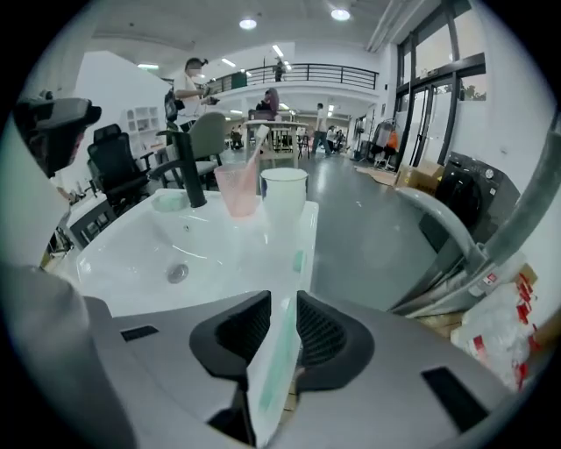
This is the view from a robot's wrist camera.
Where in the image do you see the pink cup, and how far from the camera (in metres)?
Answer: (237, 188), 0.24 meters
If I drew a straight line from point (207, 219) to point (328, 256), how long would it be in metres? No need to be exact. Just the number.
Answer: 0.77
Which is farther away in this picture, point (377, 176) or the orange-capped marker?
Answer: no orange-capped marker in this image
